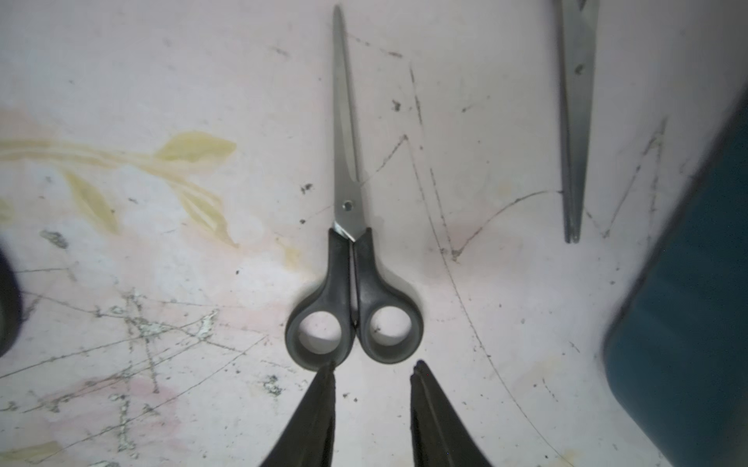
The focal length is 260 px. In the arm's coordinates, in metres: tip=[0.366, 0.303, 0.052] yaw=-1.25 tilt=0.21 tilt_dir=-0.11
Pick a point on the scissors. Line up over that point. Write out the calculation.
Scissors: at (349, 236)
Going straight down, the gripper lands at: (366, 325)
Offset right in the picture ≈ -0.007 m
Offset up in the picture ≈ 0.041 m
Picture right, in the arm's axes = (cos(yaw), sin(yaw)) = (cos(-1.25), sin(-1.25)) = (0.315, -0.949)
Picture up, in the arm's axes = (-sin(yaw), cos(yaw)) = (0.949, 0.315)
Move = offset right × picture right + offset up × picture up = -0.007 × (0.315, -0.949) + 0.041 × (0.949, 0.315) = (0.037, 0.020) m
Target = tip + move = (0.366, 0.303) + (0.037, 0.020) = (0.403, 0.323) m
Distance to move = √(0.037² + 0.020²) = 0.042 m
Already lined up (within 0.02 m)? 0.042 ≥ 0.02, so no
